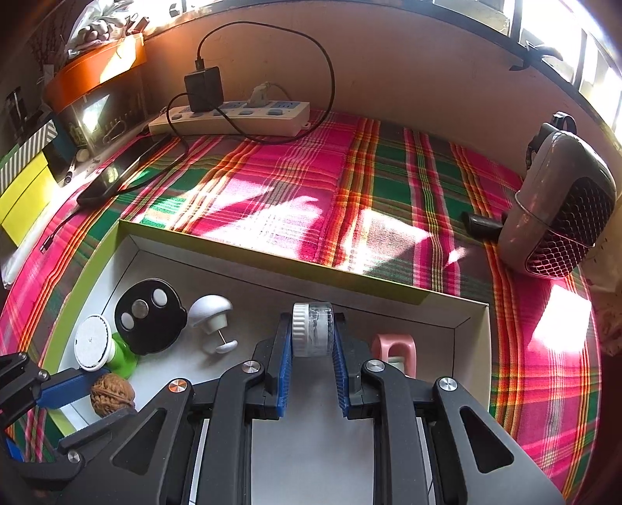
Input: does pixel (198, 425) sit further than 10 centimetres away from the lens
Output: nope
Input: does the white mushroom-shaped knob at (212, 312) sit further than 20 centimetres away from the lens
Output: nope
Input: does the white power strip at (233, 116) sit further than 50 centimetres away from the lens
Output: nope
